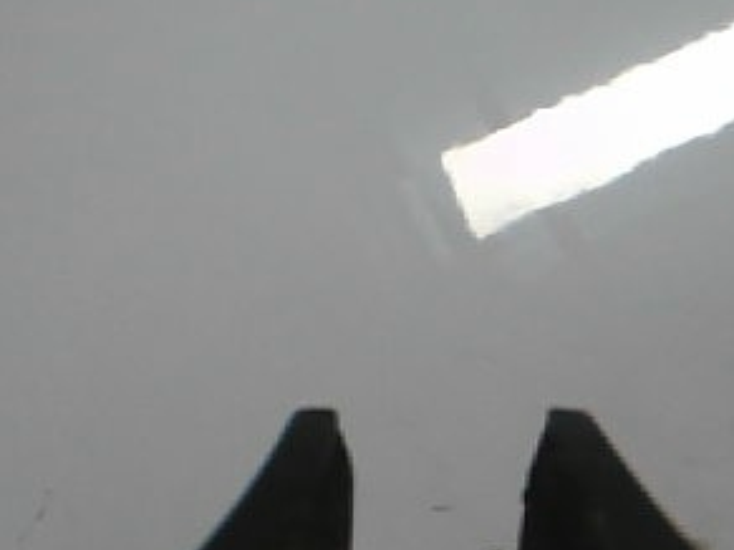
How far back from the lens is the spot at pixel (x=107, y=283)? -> 371 millimetres
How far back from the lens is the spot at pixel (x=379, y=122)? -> 373 millimetres
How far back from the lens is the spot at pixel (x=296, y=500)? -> 109 millimetres
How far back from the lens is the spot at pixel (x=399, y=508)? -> 335 millimetres
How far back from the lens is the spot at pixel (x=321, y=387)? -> 349 millimetres
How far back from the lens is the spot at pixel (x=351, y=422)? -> 345 millimetres
